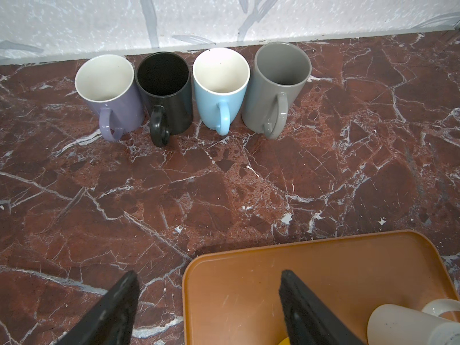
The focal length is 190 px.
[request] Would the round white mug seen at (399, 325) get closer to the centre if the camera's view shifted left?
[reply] no
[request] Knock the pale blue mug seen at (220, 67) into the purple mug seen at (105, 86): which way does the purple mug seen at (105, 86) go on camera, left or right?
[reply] left
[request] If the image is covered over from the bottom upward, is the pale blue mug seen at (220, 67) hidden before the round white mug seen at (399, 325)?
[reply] no
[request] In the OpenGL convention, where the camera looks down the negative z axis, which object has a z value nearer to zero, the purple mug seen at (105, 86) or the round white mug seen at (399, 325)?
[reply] the round white mug
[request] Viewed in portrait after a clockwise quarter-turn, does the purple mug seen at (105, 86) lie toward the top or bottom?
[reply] top
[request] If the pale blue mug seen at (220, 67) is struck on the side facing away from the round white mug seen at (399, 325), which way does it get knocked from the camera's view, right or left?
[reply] right
